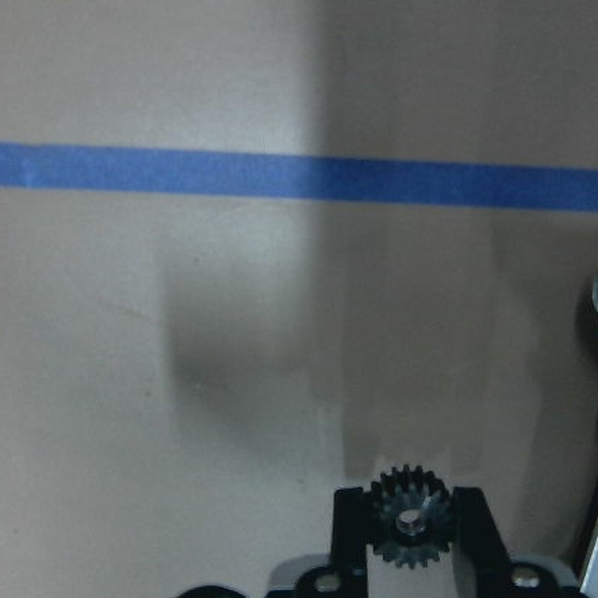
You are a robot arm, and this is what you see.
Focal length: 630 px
What's the fingertip-to-target distance if the target is the small dark toothed bearing gear (cm)? Leave out the unit. 1.7
